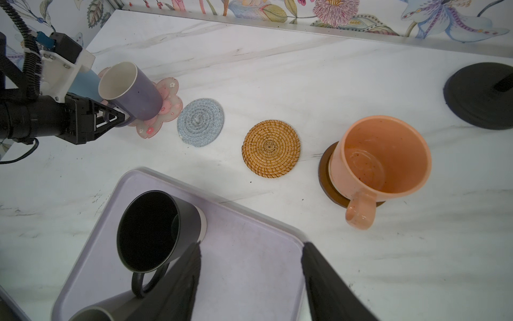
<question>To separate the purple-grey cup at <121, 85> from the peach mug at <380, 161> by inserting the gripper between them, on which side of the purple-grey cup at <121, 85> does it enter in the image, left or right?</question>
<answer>Right</answer>
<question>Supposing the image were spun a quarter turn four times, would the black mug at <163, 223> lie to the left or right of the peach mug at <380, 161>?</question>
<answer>Left</answer>
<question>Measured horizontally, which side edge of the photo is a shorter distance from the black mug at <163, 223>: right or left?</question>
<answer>Left</answer>
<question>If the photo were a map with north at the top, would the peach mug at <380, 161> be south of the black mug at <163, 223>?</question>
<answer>No</answer>
